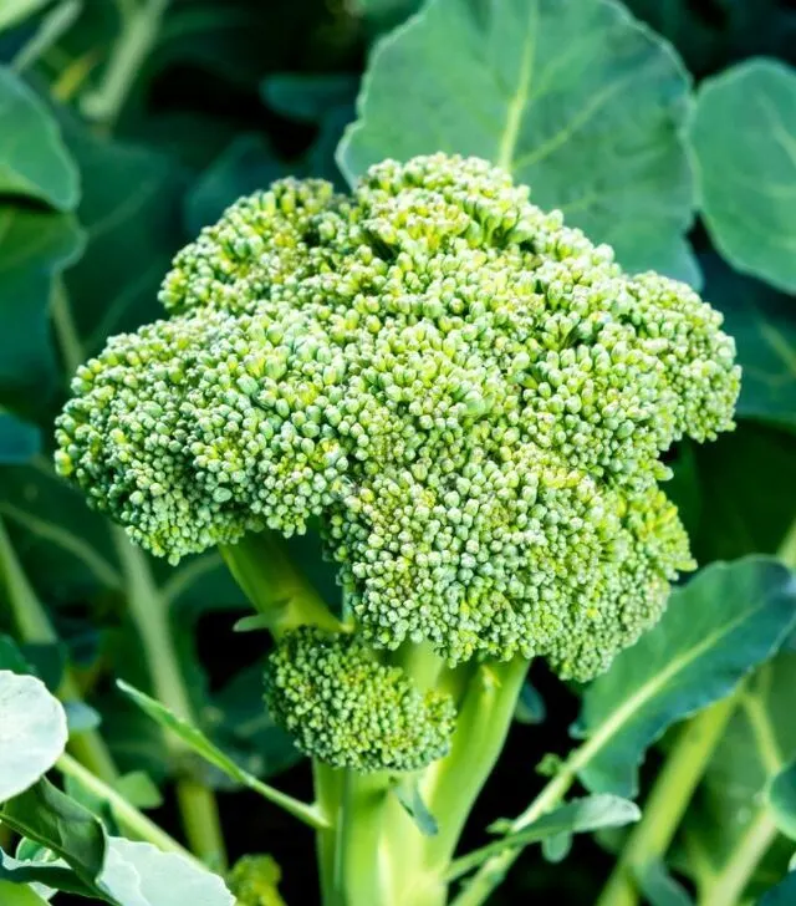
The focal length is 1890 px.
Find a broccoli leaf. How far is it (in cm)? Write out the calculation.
Pixel: (217, 754)
Edges: (117, 682), (321, 824)
Size in pixels = √((321 − 117)² + (824 − 682)²) = 249 px
Actual size ≈ 5.5 cm
Distance = focal length × actual size ÷ size in pixels = 1890 × 5.5 ÷ 249 = 41.7 cm
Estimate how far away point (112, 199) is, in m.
0.59
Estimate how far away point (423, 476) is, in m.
0.39
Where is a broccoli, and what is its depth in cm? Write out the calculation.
Pixel: (414, 413)
Edges: (101, 354), (728, 428)
Size in pixels = √((728 − 101)² + (428 − 354)²) = 631 px
Actual size ≈ 13.4 cm
Distance = focal length × actual size ÷ size in pixels = 1890 × 13.4 ÷ 631 = 40.1 cm
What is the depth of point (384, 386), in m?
0.39
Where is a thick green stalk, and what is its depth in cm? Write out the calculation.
Pixel: (168, 693)
Edges: (118, 529), (215, 865)
Size in pixels = √((215 − 118)² + (865 − 529)²) = 350 px
Actual size ≈ 10.4 cm
Distance = focal length × actual size ÷ size in pixels = 1890 × 10.4 ÷ 350 = 56.2 cm
